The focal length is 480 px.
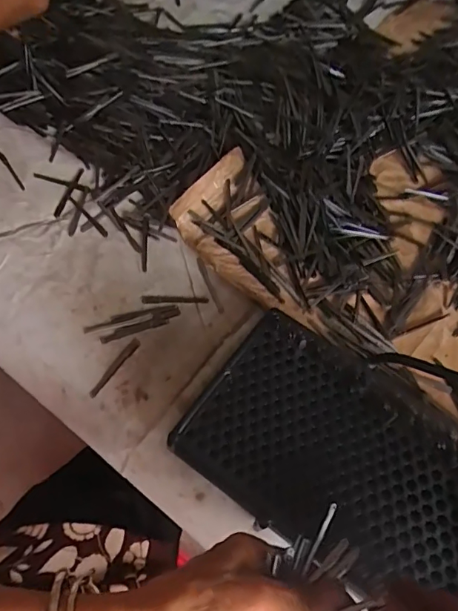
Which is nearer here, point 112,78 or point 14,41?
point 112,78

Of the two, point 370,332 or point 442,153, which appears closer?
point 370,332

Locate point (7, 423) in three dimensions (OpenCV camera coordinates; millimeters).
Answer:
(-493, 261, 1077)

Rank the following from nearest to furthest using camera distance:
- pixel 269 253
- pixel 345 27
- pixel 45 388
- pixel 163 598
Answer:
1. pixel 163 598
2. pixel 45 388
3. pixel 269 253
4. pixel 345 27

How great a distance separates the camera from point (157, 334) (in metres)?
0.483

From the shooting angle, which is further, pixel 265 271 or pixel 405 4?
pixel 405 4

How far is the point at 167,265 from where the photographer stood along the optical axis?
51.9cm

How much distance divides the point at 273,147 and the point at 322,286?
0.193 metres

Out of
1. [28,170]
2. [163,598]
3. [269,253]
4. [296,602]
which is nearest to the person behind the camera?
[163,598]

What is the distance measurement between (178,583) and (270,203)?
0.388 meters

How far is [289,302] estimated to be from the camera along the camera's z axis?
0.499 m

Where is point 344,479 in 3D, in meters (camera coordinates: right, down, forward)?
(0.086, 0.129, 0.361)

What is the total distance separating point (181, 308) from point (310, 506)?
23.1 cm

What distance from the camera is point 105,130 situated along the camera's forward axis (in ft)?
1.917

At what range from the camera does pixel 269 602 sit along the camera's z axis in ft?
0.911

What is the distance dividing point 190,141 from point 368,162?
0.702 ft

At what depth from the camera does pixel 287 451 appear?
0.371 meters

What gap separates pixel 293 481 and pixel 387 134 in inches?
17.00

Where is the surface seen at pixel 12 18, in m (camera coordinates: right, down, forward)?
(-0.219, -0.291, 0.492)

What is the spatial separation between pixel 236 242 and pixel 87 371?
20.5 cm

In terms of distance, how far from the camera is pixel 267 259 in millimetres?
514

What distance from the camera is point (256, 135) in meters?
0.594

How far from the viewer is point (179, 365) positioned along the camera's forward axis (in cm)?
46.3
